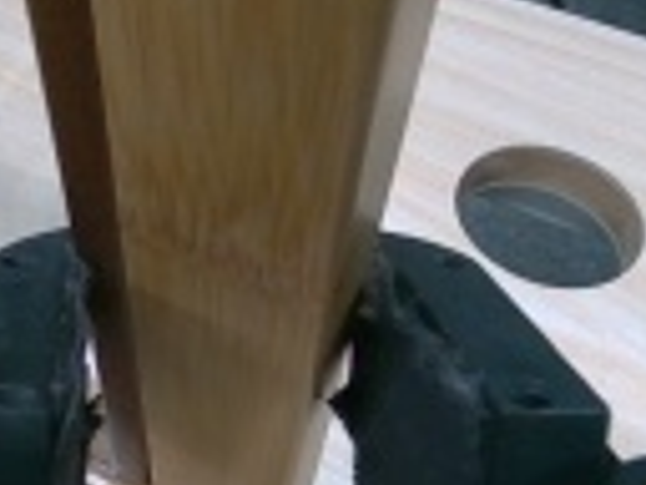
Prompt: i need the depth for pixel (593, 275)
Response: 30.9 centimeters from the camera.

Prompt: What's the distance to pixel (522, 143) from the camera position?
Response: 32.9 centimeters, roughly.

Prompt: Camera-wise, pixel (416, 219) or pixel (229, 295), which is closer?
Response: Looks like pixel (229, 295).

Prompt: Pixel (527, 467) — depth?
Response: 7.6 centimeters from the camera.

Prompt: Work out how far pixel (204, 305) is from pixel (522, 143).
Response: Best guess: 24.8 centimeters.

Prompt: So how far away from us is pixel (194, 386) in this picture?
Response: Close to 10.5 centimeters.

